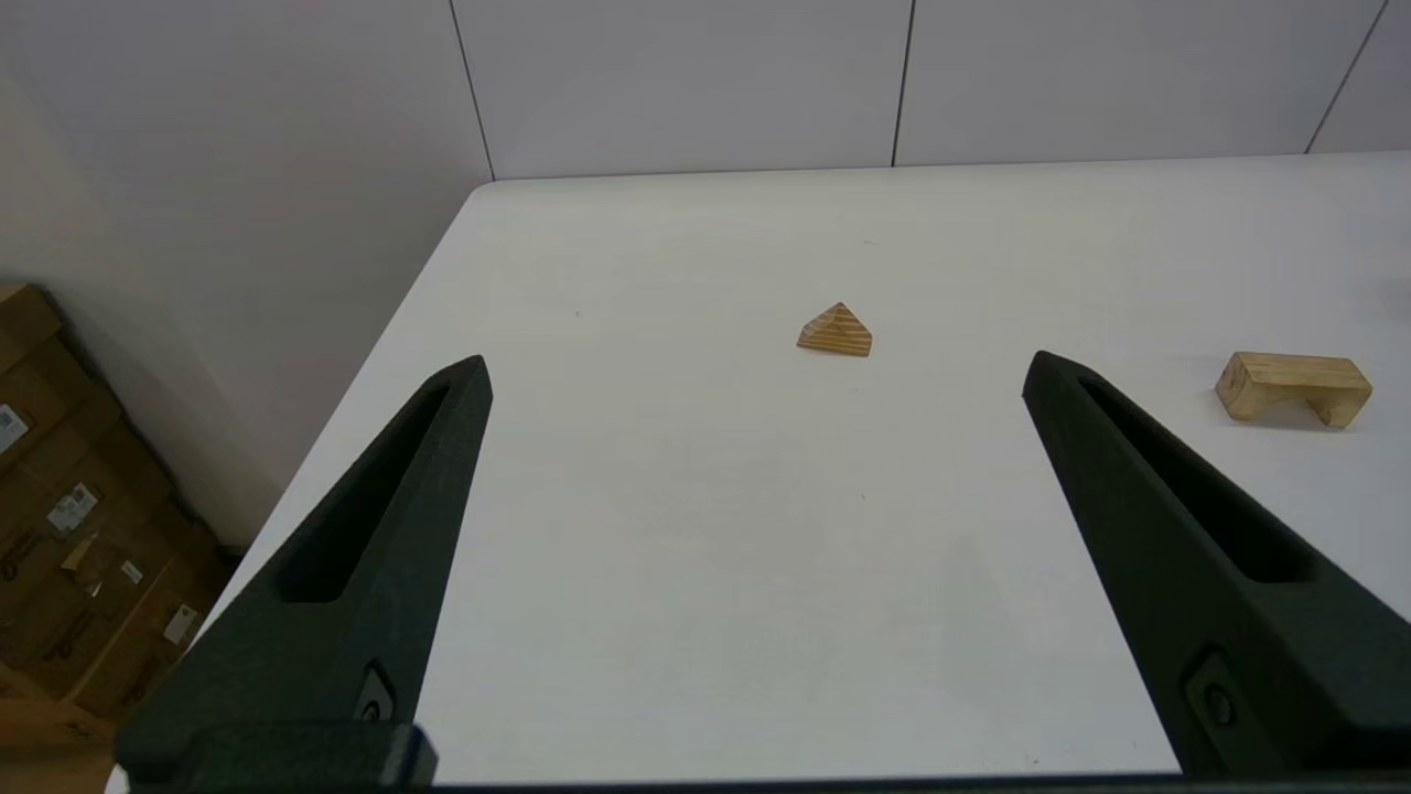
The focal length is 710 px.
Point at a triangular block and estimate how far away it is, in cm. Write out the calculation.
Position in the image: (835, 332)
Endpoints: (809, 323), (870, 332)
Size in pixels = sqrt((870 - 809)^2 + (332 - 323)^2) = 62 px
Physical size ≈ 4.2 cm
Distance from the camera = focal length * physical size / size in pixels = 710 * 4.2 / 62 = 48.1 cm
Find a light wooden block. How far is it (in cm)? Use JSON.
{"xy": [1266, 378], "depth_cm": 39.5}
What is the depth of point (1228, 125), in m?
0.66
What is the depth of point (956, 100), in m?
0.65
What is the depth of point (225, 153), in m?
0.69
